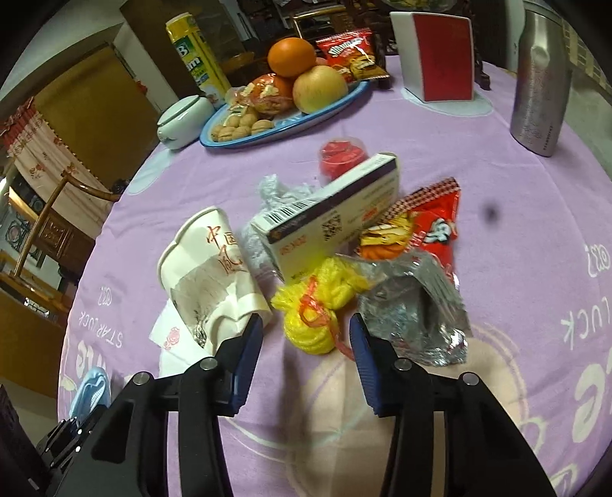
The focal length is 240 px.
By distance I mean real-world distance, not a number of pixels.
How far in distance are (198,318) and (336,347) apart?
0.324ft

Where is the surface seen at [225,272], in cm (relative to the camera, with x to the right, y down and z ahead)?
(-5.5, 0.8, 15.1)

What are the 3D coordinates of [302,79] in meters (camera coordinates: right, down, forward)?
(-0.007, -0.249, 0.254)

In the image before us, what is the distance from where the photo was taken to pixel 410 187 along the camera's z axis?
18.5 cm

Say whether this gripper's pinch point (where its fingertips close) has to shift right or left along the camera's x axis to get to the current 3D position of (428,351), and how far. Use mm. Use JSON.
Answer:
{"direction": "right", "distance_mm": 69}

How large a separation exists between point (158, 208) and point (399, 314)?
362mm

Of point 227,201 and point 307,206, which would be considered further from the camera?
point 227,201

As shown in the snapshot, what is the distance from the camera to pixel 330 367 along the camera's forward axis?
0.443ft

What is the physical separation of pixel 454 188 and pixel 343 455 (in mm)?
179

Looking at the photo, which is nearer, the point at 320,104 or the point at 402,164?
the point at 402,164

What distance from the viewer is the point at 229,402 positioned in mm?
61

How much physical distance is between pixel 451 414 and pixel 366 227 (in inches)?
4.77

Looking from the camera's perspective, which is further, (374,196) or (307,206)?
(374,196)

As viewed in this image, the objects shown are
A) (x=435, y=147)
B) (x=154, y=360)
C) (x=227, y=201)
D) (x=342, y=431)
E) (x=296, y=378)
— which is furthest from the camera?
(x=227, y=201)

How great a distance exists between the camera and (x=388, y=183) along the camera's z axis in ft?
0.473

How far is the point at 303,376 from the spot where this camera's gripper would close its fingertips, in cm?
3.9

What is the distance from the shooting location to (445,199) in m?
0.127

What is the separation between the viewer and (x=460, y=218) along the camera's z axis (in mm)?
156

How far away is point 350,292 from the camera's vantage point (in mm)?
125

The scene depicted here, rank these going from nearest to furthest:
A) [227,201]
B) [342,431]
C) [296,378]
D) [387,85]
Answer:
[342,431], [296,378], [227,201], [387,85]

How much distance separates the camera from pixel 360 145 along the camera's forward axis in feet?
0.615

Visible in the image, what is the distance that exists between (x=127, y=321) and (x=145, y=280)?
0.187 ft

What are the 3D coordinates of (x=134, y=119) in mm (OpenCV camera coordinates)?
(-1618, -1314, 1447)

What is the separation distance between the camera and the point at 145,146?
1.634m

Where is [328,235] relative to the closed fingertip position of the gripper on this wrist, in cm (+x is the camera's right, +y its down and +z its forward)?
(1.1, -5.1, 0.5)

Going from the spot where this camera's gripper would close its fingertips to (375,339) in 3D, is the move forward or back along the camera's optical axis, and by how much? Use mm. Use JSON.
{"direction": "back", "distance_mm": 38}

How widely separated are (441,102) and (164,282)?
403 millimetres
